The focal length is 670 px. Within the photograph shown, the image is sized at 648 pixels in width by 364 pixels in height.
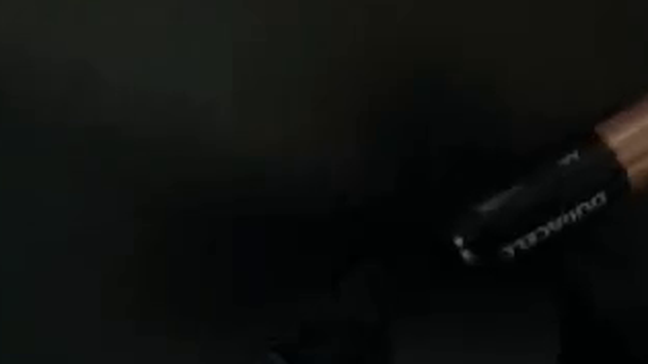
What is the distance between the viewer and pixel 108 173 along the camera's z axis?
15.0cm

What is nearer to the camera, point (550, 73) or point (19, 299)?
point (550, 73)

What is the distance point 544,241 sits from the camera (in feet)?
0.453

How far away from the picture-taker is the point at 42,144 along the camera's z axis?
15.1 centimetres

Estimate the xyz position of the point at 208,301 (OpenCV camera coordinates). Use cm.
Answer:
(-2.4, 2.6, 15.1)

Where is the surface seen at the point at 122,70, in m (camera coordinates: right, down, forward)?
(-0.042, -0.023, 0.146)

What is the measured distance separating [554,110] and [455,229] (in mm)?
32

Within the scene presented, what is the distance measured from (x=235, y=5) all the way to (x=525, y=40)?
60mm

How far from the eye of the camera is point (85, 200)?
5.97 inches

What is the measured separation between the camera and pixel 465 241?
0.458 ft

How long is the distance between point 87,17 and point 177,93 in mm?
25

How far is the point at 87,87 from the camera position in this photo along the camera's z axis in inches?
5.82

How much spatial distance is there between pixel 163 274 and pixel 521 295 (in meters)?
0.078

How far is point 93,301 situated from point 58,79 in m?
0.049

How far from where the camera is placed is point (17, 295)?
0.515ft

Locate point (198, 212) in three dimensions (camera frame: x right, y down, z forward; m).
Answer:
(-0.026, 0.007, 0.148)

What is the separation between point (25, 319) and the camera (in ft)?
0.517

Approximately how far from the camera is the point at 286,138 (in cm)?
14.3

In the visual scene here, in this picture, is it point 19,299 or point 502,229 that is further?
point 19,299
